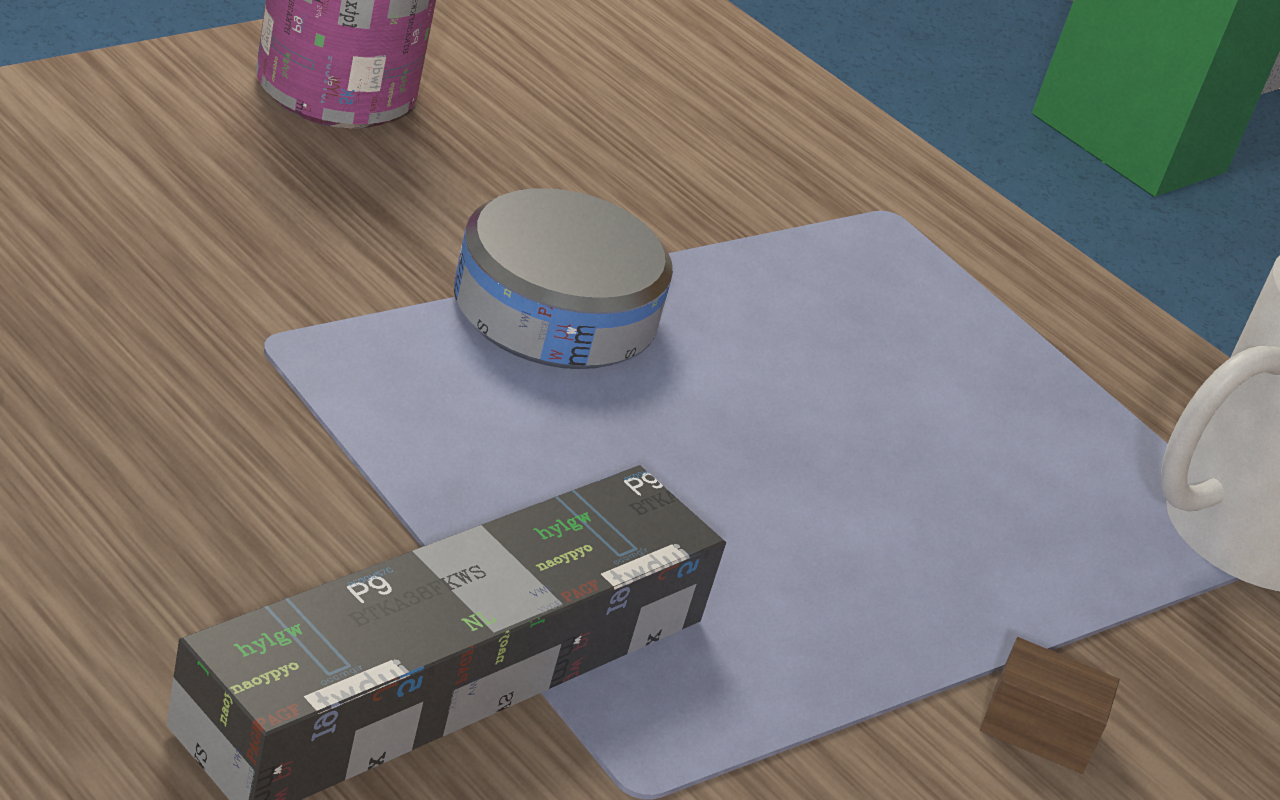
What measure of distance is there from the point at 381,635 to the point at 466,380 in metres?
0.198

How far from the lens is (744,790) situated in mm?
748

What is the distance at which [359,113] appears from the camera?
3.320 ft

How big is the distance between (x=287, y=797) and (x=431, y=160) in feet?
1.298

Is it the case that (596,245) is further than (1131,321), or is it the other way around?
(1131,321)

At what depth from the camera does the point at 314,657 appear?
693 millimetres

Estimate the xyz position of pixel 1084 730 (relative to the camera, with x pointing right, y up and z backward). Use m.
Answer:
(0.151, -0.112, -0.781)

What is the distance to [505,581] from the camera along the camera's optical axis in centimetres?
74.1

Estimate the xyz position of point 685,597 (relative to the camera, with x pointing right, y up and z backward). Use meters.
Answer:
(0.016, -0.068, -0.787)

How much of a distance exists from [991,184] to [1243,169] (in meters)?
0.350

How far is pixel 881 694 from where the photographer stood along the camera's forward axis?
79.7 centimetres

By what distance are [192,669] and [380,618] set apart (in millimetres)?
61

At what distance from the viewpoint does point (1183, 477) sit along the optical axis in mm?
866

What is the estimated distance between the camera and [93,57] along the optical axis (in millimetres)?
1021

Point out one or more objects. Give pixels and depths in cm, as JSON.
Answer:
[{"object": "can", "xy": [562, 278], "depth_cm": 89.6}, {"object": "mug", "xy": [1233, 454], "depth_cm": 88.2}]

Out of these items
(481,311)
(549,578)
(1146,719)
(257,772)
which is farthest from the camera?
(481,311)

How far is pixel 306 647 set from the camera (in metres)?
0.696

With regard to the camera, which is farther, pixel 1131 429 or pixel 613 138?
pixel 613 138
